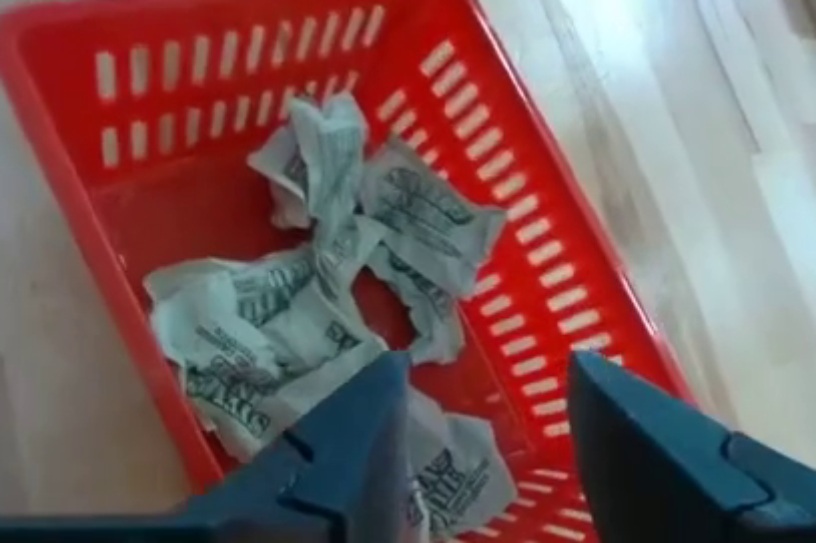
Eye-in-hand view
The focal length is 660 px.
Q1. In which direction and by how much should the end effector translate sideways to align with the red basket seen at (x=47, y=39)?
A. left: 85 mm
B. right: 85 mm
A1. A

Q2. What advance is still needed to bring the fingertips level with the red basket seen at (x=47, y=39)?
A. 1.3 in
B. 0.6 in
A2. A

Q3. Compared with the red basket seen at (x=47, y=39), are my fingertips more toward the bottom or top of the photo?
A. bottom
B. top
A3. A

